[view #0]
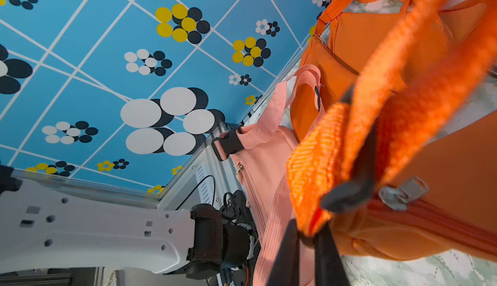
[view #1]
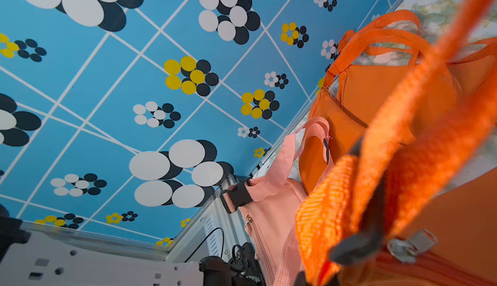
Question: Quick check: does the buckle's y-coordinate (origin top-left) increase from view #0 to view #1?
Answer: yes

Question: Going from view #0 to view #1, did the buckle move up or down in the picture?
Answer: down

